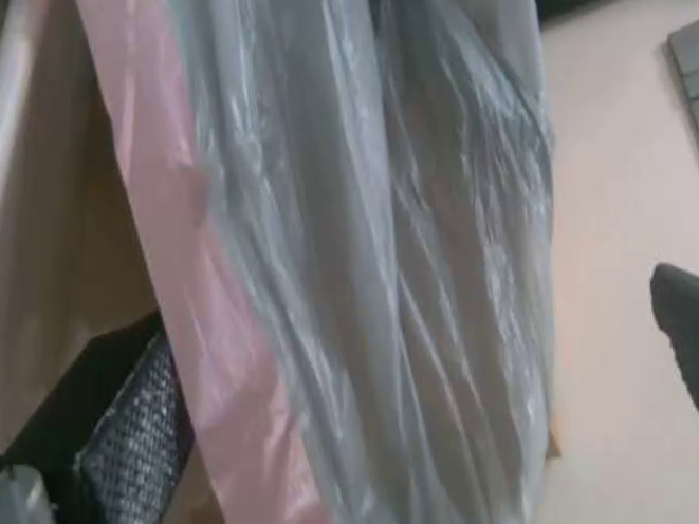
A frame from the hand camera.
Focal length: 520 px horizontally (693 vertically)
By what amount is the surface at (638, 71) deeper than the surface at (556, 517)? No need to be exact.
115 millimeters
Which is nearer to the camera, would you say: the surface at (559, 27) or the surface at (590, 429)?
the surface at (590, 429)
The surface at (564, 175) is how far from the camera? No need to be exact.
674 millimeters
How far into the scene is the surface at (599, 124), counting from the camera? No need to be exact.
677 millimeters
